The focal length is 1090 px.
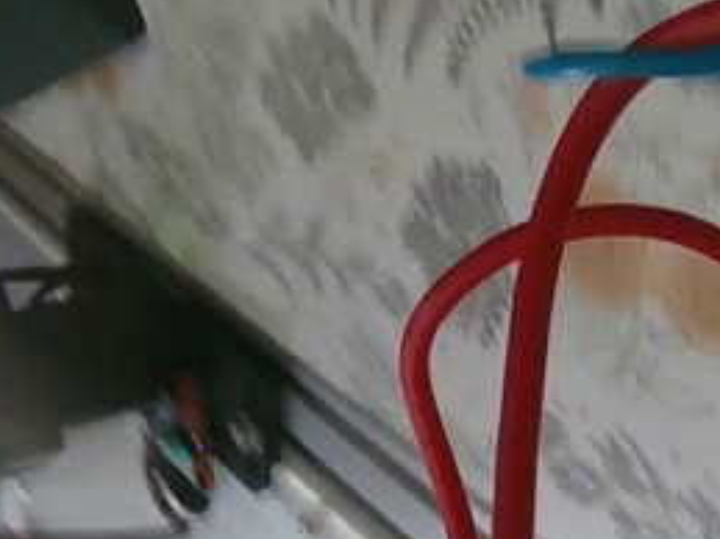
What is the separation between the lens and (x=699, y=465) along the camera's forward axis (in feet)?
0.946

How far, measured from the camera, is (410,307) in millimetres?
381

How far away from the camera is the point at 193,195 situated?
49.7cm

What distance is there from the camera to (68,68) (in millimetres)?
156

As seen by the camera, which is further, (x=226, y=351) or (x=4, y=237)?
(x=4, y=237)

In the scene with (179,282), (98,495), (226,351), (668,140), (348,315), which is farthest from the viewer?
(98,495)

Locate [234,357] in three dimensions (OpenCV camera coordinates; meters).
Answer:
(-0.054, 0.039, 0.487)

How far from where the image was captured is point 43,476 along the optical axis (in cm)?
79.2

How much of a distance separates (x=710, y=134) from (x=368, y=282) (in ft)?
0.543

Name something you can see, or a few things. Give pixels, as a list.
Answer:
- red cable [529, 368]

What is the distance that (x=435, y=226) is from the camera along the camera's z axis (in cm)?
35.9

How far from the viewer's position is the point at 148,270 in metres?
0.553

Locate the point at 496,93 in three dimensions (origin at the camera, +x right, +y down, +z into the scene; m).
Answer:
(0.040, -0.052, 0.320)

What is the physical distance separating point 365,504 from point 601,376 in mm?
159

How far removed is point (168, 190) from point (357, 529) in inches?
7.19

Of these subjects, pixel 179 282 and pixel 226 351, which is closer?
pixel 226 351

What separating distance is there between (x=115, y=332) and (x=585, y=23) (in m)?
0.299

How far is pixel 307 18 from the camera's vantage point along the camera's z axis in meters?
0.392
